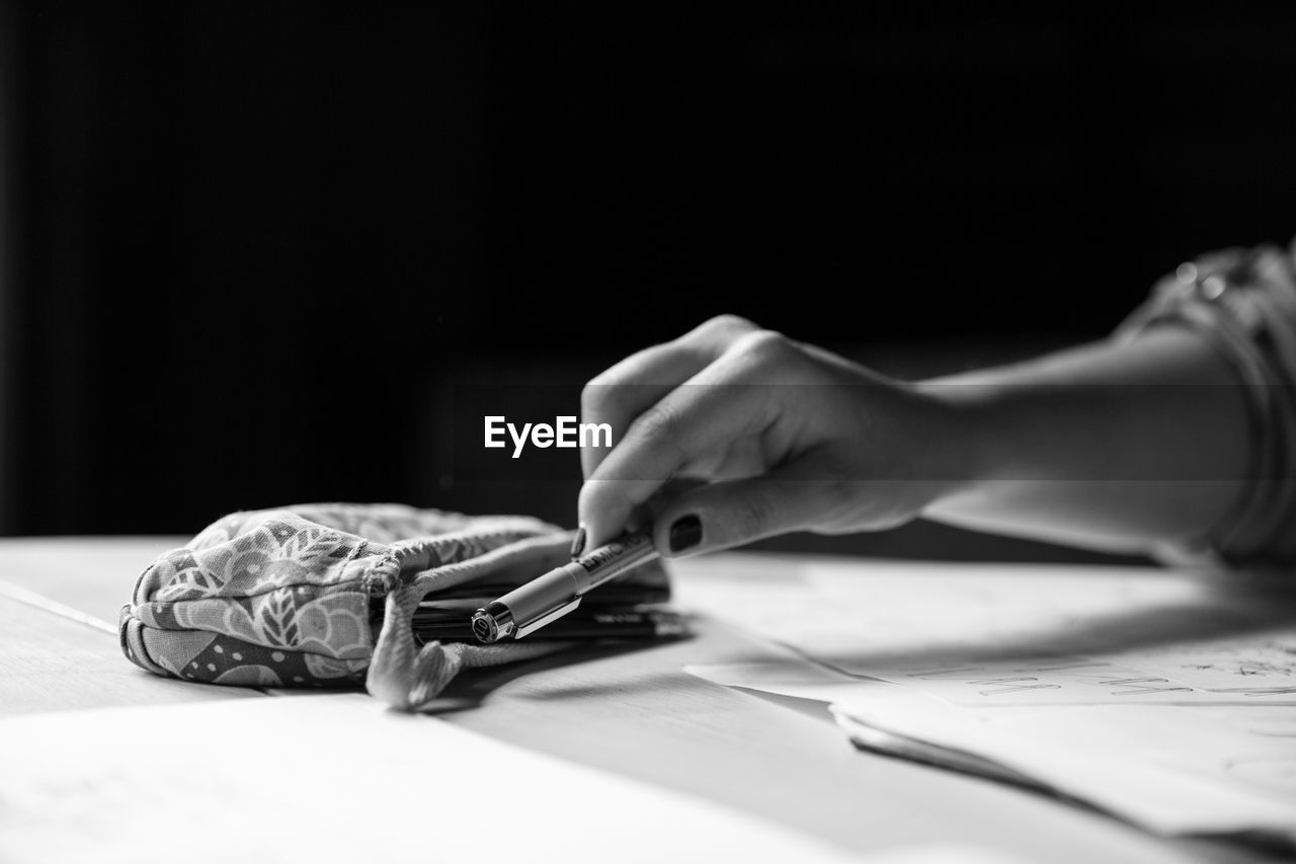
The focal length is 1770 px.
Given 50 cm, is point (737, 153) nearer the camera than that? No.
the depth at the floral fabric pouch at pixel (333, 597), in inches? About 24.2 in.
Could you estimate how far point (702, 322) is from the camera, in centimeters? About 73.9 cm.
